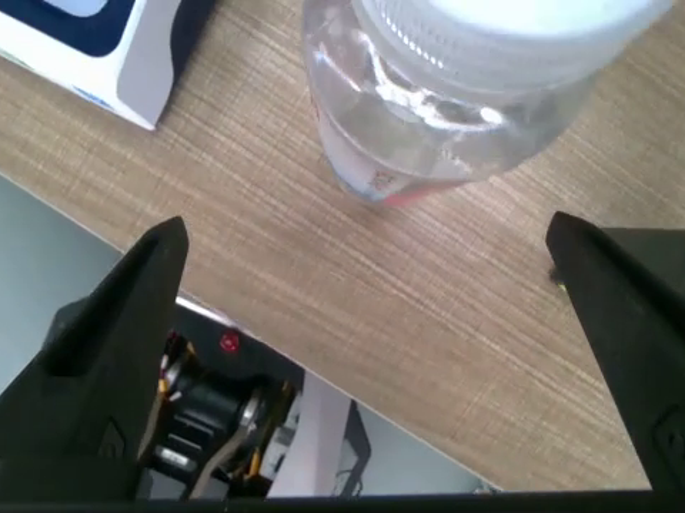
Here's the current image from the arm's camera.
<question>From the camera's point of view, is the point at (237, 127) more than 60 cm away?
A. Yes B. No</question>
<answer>B</answer>
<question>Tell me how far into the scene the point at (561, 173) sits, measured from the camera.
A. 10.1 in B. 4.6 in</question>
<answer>A</answer>
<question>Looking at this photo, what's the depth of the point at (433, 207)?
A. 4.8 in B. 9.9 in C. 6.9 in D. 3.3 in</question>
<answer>B</answer>
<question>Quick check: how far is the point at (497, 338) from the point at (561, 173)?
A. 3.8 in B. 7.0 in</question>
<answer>A</answer>
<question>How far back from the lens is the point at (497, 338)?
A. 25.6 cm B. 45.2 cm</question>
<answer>A</answer>
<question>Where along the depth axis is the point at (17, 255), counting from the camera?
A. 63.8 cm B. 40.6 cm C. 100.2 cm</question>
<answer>C</answer>
